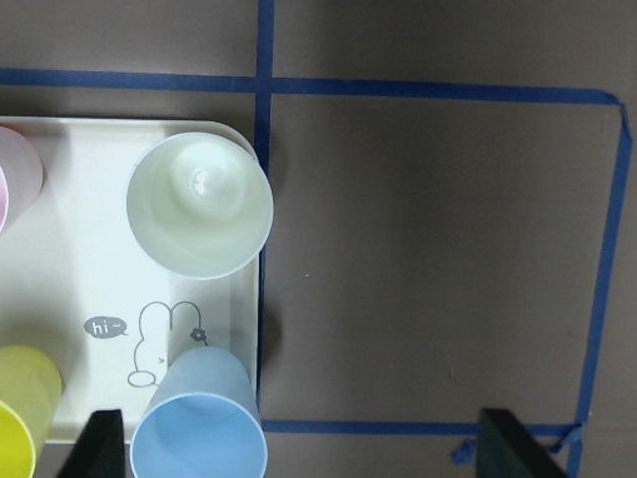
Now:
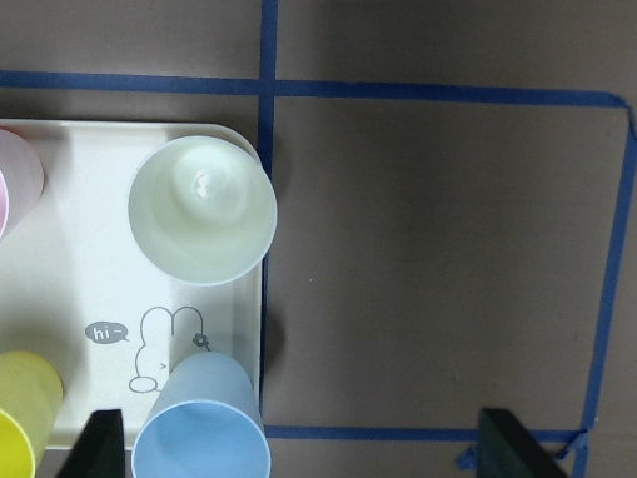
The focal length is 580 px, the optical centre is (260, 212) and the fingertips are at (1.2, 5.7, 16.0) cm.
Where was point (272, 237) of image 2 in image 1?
[268, 232]
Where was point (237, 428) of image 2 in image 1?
[234, 421]
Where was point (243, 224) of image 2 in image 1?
[240, 220]
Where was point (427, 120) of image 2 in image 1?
[422, 118]
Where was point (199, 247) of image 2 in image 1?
[197, 242]
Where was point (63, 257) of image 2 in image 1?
[62, 252]
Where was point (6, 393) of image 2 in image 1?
[7, 387]
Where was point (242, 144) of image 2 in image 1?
[239, 141]
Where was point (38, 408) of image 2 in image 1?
[38, 402]
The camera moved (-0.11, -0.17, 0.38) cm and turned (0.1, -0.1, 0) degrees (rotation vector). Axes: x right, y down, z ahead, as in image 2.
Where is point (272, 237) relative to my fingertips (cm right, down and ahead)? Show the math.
In image 1: (268, 232)
Lens distortion: small
Without the rotation = (268, 232) rotated by (-0.1, 0.1, 0) degrees = (269, 233)
Shift in y = 233 - 237 = -4 px, too small to triangulate
Estimated depth ≈ 29.7 cm
Right of the camera = (x - centre x) * depth / focal length = (272 - 260) * 29.7 / 580 = 0.6 cm
Down from the camera = (y - centre y) * depth / focal length = (237 - 212) * 29.7 / 580 = 1.3 cm
Offset = (right, down, depth) - fingertips = (0.6, 1.3, 29.7) - (1.2, 5.7, 16.0) = (-0.6, -4.4, 13.7) cm
Between the fingers? no
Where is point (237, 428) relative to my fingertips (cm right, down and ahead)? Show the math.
In image 1: (234, 421)
Lens distortion: small
Without the rotation = (234, 421) rotated by (-0.1, 0.1, 0) degrees = (235, 422)
Shift in y = 422 - 428 = -6 px, too small to triangulate
Estimated depth ≈ 38.4 cm
Right of the camera = (x - centre x) * depth / focal length = (237 - 260) * 38.4 / 580 = -1.5 cm
Down from the camera = (y - centre y) * depth / focal length = (428 - 212) * 38.4 / 580 = 14.3 cm
Offset = (right, down, depth) - fingertips = (-1.5, 14.3, 38.4) - (1.2, 5.7, 16.0) = (-2.7, 8.6, 22.4) cm
Between the fingers? no
